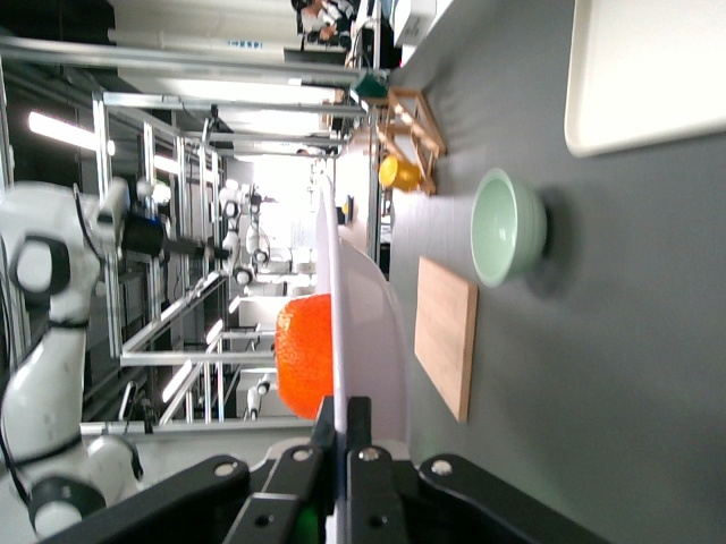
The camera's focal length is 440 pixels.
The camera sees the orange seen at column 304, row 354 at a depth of 20.7 centimetres.
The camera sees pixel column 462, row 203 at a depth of 78.5 centimetres.
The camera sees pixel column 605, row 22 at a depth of 40.0 centimetres.
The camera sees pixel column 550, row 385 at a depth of 49.3 centimetres.
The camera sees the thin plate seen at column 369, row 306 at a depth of 18.5 centimetres.
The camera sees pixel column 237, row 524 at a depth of 8.5 centimetres.
